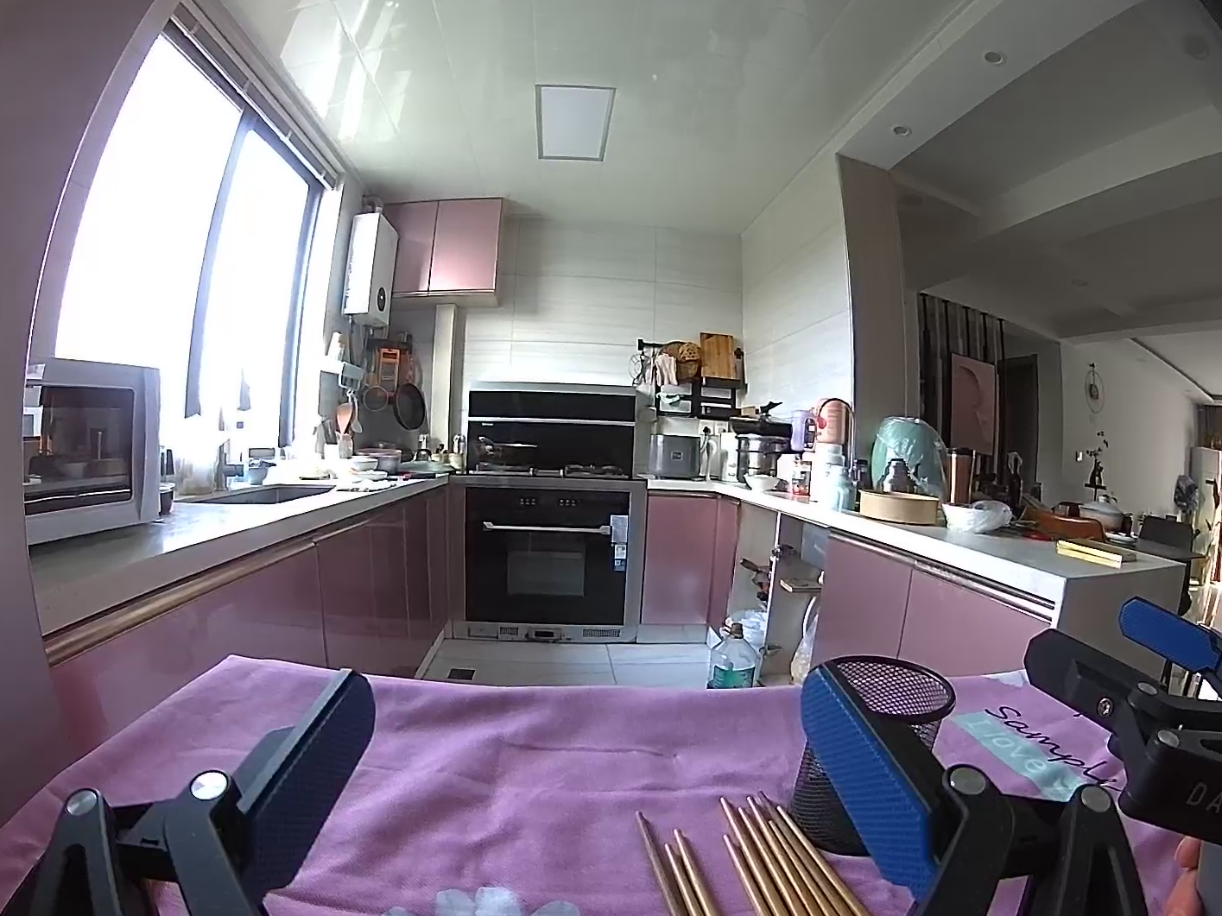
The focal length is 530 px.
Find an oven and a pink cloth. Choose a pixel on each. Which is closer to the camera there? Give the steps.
Oven: at (551, 565), depth ~ 242.2 cm
Pink cloth: at (518, 791), depth ~ 29.9 cm
Depths: 29.9 < 242.2
Answer: pink cloth
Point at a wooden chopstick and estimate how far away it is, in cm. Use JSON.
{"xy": [667, 892], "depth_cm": 21.5}
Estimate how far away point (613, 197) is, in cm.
239.1
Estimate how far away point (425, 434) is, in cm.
277.5
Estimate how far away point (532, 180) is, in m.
2.23
